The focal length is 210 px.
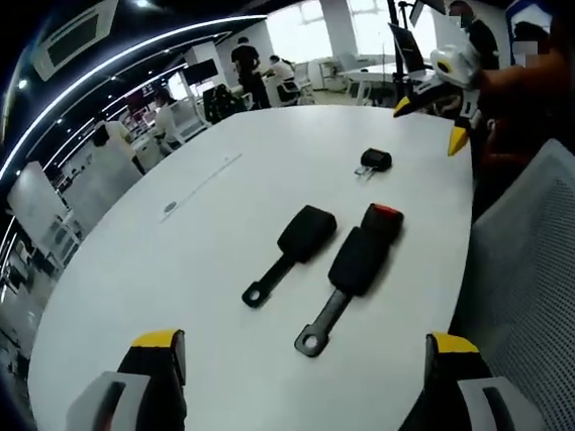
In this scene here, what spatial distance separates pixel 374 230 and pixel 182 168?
0.693 meters

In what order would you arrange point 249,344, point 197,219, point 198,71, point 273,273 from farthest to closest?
point 198,71, point 197,219, point 273,273, point 249,344

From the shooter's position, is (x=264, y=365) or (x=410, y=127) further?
(x=410, y=127)

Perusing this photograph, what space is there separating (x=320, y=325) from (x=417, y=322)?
0.342 ft

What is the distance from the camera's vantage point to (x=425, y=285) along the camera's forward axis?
19.6 cm

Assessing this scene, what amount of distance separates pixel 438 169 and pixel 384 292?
0.926ft

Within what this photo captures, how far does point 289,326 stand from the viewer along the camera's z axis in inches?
8.38

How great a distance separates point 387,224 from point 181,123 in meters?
3.004

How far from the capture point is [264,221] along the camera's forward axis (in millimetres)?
351

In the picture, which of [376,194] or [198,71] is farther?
[198,71]

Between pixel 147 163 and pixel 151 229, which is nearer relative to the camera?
pixel 151 229

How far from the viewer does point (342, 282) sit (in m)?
0.212

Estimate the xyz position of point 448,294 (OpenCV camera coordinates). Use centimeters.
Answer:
(17.9, 8.6, 17.8)

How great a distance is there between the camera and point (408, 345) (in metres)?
0.157

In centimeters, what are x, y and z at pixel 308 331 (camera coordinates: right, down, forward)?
(2.0, 12.0, 19.8)

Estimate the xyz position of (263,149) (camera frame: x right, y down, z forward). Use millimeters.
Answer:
(-69, -183, 575)

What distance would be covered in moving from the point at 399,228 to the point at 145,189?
0.851m

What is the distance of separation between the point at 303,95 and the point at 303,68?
0.801m

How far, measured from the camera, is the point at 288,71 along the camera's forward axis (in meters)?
3.345

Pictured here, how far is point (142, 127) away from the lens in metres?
3.139

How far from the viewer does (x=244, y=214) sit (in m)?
0.380

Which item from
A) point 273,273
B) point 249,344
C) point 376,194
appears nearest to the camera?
point 249,344

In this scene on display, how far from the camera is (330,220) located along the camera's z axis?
27.9cm
